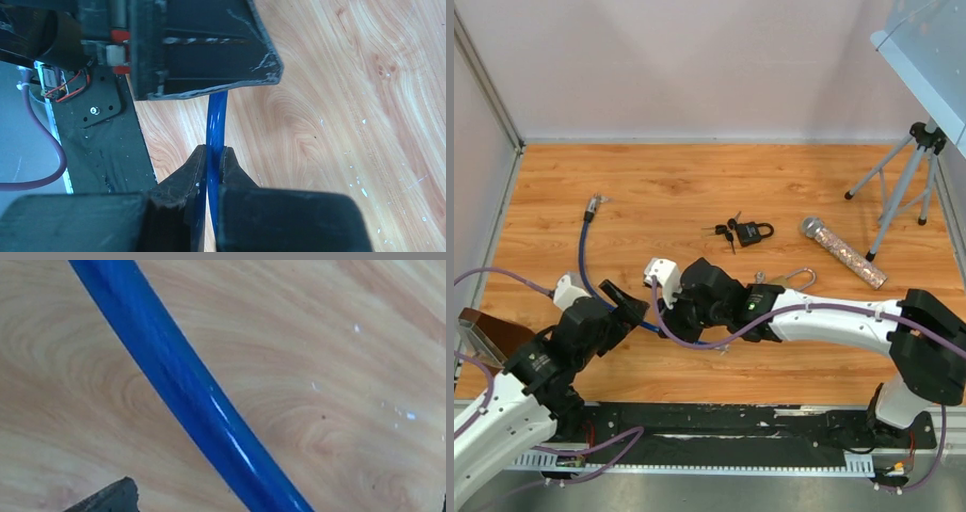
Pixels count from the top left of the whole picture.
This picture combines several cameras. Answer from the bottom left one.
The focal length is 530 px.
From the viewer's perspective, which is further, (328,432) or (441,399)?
(441,399)

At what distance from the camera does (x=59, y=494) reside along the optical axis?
197 millimetres

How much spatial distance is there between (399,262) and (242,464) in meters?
0.210

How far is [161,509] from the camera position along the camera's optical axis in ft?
0.718

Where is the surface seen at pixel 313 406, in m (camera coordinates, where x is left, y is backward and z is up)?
(-0.045, -0.257, -0.010)

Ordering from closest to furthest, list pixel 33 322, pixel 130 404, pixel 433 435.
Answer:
pixel 33 322, pixel 130 404, pixel 433 435

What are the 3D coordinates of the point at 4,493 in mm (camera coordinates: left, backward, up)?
(74, -187, -37)

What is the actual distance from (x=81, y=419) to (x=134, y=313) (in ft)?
0.338

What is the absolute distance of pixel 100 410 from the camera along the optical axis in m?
0.202

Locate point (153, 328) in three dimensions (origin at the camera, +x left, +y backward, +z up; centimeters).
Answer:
(1.3, -10.5, 1.1)

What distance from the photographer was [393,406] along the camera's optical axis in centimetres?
28.9

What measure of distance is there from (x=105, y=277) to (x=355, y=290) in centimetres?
18.5

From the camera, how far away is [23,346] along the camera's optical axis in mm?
187

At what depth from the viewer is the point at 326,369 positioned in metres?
0.259

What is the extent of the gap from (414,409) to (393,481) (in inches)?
1.74

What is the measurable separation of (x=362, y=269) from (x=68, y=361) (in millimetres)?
153

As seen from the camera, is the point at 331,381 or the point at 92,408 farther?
the point at 331,381

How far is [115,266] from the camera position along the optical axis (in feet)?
0.344

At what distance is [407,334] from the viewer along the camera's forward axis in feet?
0.949

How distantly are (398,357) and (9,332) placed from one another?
0.646 ft

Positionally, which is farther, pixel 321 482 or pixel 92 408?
pixel 321 482

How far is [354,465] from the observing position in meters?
0.277

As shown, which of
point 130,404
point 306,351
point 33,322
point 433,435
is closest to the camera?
point 33,322
